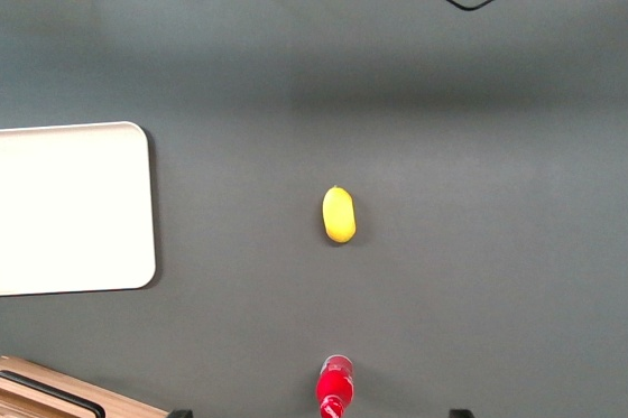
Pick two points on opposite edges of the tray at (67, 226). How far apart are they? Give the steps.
Physical size ≈ 26.7 cm
Edge pixels: (59, 126), (68, 291)
Size in pixels = √((68 − 59)² + (291 − 126)²) = 165 px
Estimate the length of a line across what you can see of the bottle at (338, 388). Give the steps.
Physical size ≈ 4.7 cm
Edge pixels: (316, 388), (352, 388)
Size in pixels = 352 − 316 = 36 px
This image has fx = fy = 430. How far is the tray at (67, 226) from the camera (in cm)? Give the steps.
Depth = focal length × physical size ÷ size in pixels = 430 × 26.7 ÷ 165 = 69.6 cm
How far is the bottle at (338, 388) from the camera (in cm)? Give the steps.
Depth = focal length × physical size ÷ size in pixels = 430 × 4.7 ÷ 36 = 56.1 cm
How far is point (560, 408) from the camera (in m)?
0.694
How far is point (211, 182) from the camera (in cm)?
69.4
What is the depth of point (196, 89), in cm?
69.3
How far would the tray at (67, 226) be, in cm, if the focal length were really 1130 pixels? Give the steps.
Depth = focal length × physical size ÷ size in pixels = 1130 × 26.7 ÷ 165 = 182.9 cm
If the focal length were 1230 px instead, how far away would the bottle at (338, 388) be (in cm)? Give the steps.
Depth = focal length × physical size ÷ size in pixels = 1230 × 4.7 ÷ 36 = 160.6 cm
